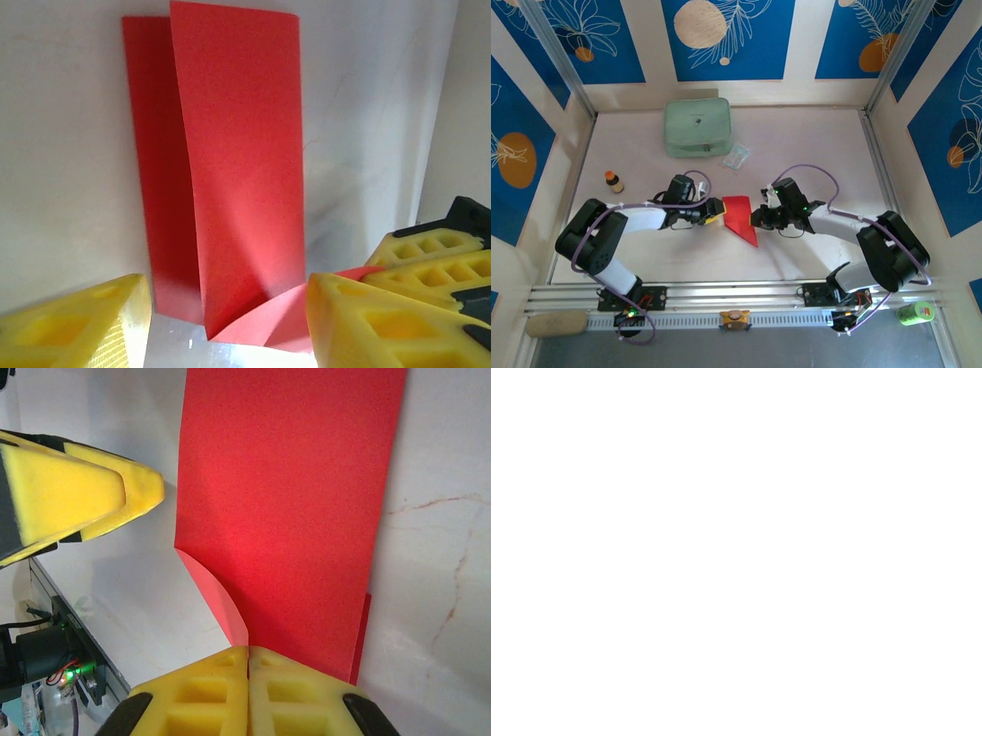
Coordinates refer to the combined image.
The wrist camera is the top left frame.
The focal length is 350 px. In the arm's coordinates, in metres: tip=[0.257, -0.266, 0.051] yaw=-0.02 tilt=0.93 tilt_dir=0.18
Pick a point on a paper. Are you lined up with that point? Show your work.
Paper: pixel (239, 142)
Spot straight below the gripper: (139, 249)
Offset right in the image: about 0.035 m
Offset up in the image: about 0.030 m
Image right, in the arm's axes = (cos(yaw), sin(yaw)) = (cos(-0.02), sin(-0.02)) = (1.000, -0.020)
Image up, in the arm's axes = (-sin(yaw), cos(yaw)) = (0.020, 1.000)
Move = offset right * image right + offset up * image up = 0.035 * (1.000, -0.020) + 0.030 * (0.020, 1.000) = (0.036, 0.029) m
Goal = tip + move = (0.257, -0.266) + (0.036, 0.029) = (0.293, -0.237) m
Distance to move = sqrt(0.036^2 + 0.029^2) = 0.046 m
Lined up (within 0.02 m)? 0.046 >= 0.02, so no
